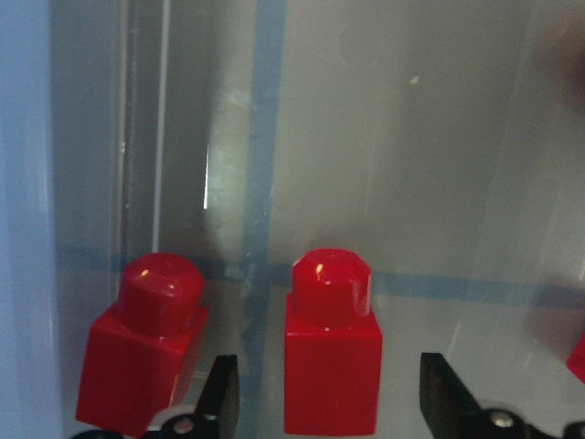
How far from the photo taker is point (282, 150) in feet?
0.504

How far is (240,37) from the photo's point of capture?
144 mm

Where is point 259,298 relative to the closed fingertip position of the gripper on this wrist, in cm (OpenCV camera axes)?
(-2.7, -2.7, 0.8)

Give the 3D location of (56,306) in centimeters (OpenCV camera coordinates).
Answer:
(-8.5, 3.1, 15.1)

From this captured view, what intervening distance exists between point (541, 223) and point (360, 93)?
0.085m

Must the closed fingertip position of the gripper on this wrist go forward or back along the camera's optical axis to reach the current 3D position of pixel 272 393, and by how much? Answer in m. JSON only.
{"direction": "forward", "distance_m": 0.019}

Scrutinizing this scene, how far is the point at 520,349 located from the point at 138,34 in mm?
190

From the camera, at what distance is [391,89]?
14.9 cm

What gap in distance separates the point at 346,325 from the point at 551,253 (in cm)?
9.1

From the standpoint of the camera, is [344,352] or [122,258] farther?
[122,258]

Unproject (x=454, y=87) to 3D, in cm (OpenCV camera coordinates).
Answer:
(5.6, -4.7, 14.9)

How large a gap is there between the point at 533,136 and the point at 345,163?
0.068 meters

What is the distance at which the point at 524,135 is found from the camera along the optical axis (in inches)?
6.02

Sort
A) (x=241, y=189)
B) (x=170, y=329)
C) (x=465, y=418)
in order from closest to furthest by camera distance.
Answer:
(x=465, y=418) → (x=170, y=329) → (x=241, y=189)

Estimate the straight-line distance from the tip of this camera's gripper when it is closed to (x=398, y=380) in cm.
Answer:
3.7

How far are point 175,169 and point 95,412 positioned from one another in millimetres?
85

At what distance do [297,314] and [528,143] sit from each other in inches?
4.08

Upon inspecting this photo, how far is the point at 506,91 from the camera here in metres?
0.149

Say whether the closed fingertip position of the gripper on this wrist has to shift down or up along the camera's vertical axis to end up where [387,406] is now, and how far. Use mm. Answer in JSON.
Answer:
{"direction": "down", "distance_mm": 22}

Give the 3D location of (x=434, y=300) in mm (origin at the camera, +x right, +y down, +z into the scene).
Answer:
(56, 32, 169)

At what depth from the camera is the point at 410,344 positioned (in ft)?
0.571

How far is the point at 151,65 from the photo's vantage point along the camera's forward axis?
5.74 inches

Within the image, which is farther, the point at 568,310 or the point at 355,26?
the point at 568,310

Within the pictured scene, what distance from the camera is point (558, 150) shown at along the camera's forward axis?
0.506 ft

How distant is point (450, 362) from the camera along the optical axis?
17.6 centimetres

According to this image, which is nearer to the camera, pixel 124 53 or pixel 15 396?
pixel 124 53

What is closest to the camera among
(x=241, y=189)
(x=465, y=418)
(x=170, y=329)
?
(x=465, y=418)
